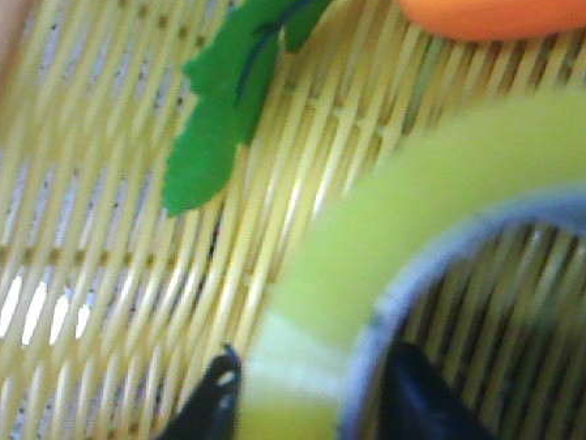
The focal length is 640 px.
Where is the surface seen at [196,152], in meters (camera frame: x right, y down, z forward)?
(-0.019, -0.013, 0.124)

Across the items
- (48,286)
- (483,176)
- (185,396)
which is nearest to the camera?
(483,176)

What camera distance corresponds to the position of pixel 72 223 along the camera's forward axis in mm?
112

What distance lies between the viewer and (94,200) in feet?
0.378

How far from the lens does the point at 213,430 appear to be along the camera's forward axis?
0.088m

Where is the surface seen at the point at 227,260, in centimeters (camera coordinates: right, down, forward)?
(-1.5, 0.9, 14.5)

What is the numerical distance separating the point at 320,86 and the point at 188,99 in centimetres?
3.8

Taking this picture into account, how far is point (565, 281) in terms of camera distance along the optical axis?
0.487ft

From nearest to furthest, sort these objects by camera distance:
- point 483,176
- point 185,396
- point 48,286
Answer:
point 483,176 → point 48,286 → point 185,396

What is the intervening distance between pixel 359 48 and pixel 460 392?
0.083 metres

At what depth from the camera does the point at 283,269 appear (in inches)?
5.79

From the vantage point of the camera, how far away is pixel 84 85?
106 millimetres

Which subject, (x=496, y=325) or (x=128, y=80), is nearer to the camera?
(x=128, y=80)

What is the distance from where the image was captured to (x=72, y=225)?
0.112 metres

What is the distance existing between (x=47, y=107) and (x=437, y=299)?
3.68 inches

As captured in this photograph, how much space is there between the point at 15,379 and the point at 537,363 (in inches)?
4.37

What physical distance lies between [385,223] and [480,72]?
2.91 inches

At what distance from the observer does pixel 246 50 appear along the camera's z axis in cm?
11.9

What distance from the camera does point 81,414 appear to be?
125 mm

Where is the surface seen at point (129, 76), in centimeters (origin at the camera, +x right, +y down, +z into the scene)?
(-2.9, -2.5, 11.3)

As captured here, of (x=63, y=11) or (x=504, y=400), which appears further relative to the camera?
(x=504, y=400)

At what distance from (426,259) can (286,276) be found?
0.020 meters

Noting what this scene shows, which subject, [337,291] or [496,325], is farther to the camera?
[496,325]
